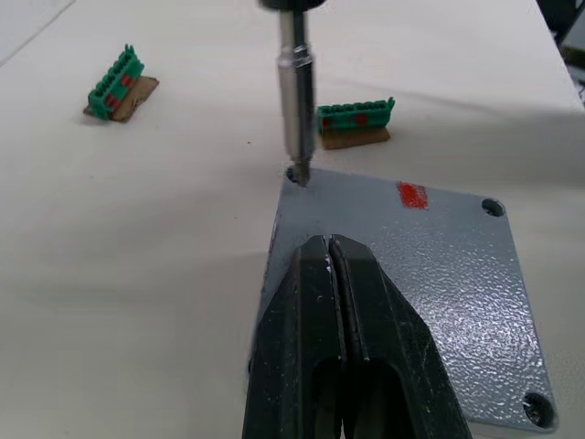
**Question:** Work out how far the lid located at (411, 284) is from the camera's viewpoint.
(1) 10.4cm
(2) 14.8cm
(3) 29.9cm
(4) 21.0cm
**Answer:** 1

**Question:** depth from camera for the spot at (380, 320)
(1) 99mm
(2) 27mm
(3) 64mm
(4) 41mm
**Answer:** 3

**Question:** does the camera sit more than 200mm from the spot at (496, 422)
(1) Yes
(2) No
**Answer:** 2

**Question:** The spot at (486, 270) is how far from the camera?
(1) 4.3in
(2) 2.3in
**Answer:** 1

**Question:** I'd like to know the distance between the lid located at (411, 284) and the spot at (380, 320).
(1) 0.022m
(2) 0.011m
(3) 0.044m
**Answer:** 3

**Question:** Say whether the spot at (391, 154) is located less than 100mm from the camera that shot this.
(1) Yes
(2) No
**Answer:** 2

